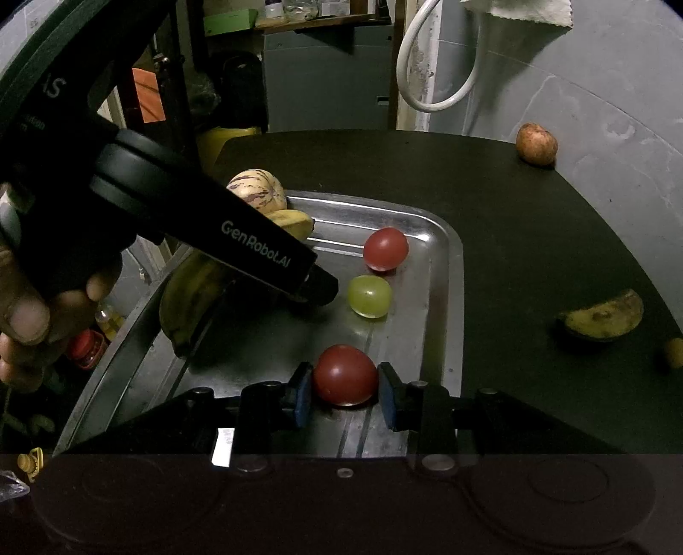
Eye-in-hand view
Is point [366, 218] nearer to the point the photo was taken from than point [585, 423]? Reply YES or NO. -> NO
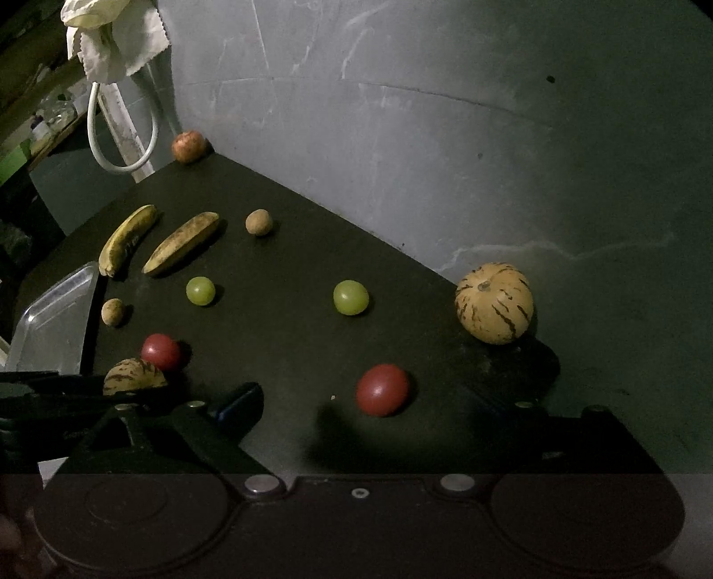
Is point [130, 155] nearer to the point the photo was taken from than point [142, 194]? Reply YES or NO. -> NO
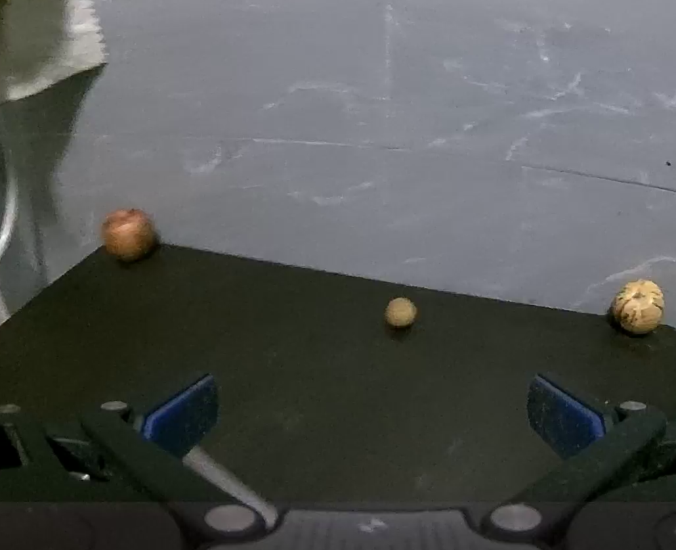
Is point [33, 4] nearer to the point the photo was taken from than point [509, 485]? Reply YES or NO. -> NO
